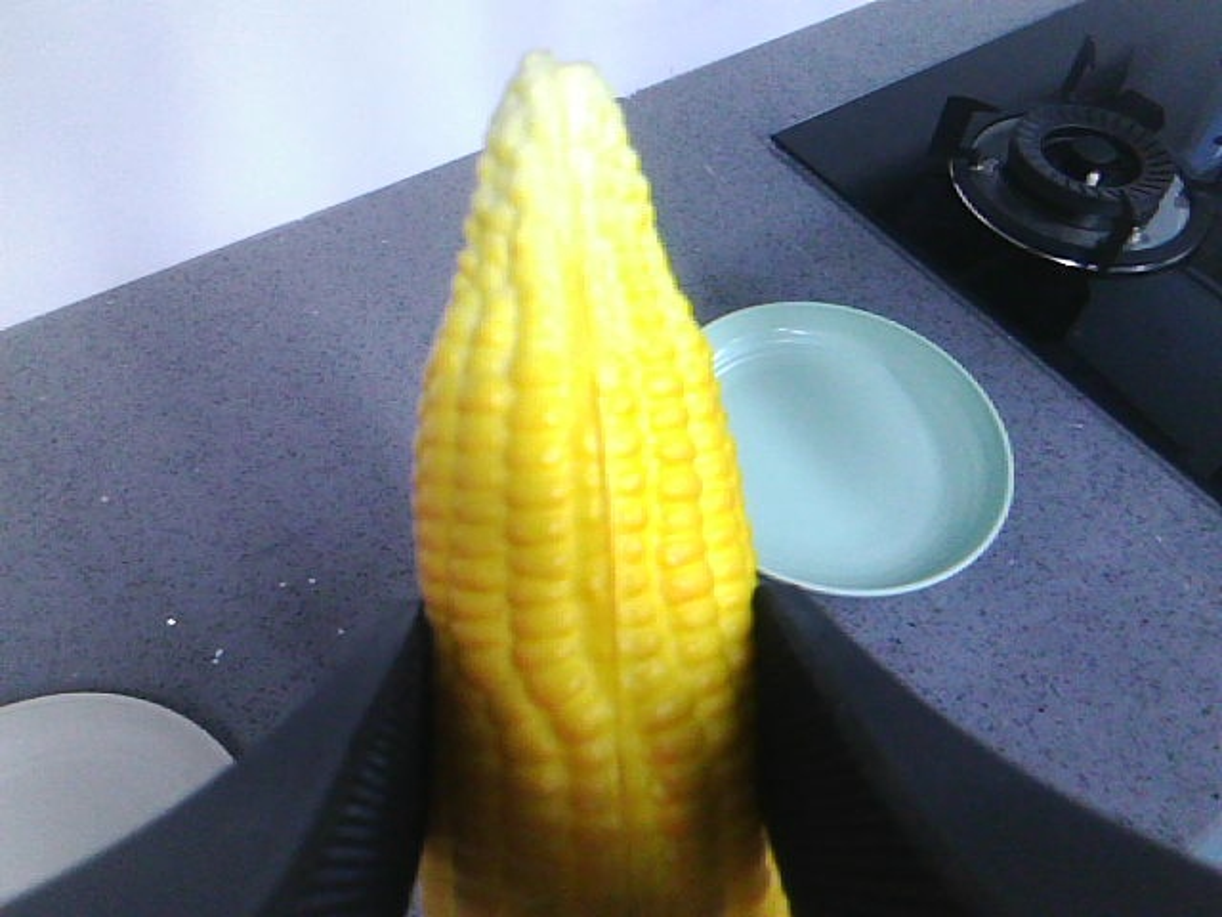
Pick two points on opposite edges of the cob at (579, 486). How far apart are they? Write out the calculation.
True size ≈ 3.7 cm
Endpoints: (414, 491), (739, 482)
Size in the image = √((739 - 414)² + (491 - 482)²) = 325 px
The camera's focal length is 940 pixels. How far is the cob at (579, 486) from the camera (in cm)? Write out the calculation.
Depth = focal length · true size / size in the image = 940 · 3.7 / 325 = 10.7 cm
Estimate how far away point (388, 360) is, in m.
0.57
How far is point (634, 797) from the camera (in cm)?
9.7
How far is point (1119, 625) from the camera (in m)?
0.48
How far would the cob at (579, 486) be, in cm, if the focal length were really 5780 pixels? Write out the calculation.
Depth = focal length · true size / size in the image = 5780 · 3.7 / 325 = 65.8 cm
